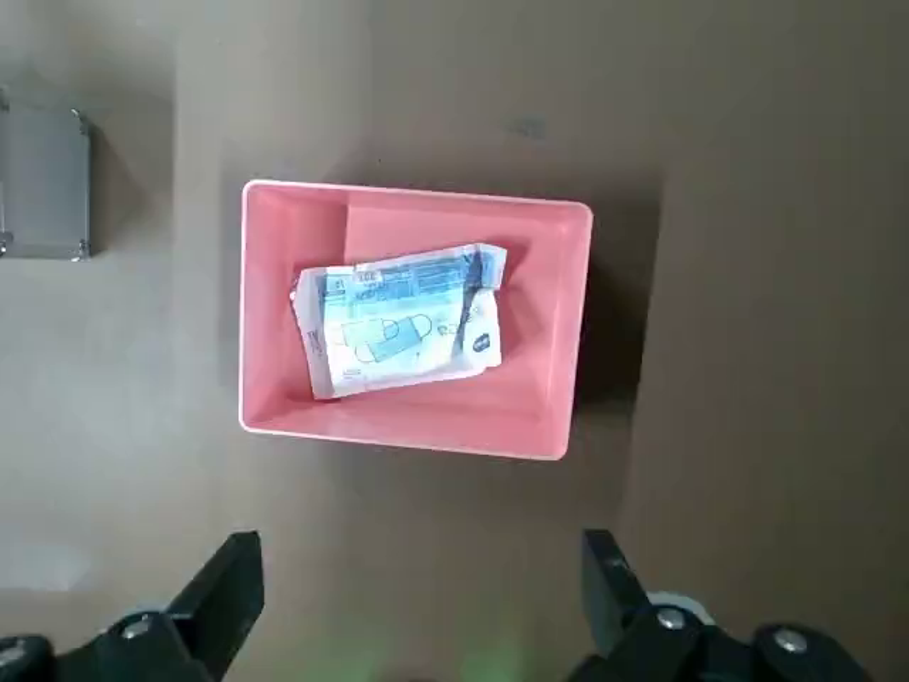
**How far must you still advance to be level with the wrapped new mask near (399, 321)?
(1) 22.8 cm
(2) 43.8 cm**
(2)

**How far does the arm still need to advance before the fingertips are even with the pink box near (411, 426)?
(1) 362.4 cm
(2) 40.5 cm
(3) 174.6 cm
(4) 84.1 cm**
(2)

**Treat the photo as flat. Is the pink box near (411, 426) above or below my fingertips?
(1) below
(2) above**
(2)

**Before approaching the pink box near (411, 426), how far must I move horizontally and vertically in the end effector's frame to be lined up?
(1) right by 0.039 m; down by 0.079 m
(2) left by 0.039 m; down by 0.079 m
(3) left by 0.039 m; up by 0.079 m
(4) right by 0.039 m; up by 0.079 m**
(2)

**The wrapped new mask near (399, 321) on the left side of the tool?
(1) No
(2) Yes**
(2)

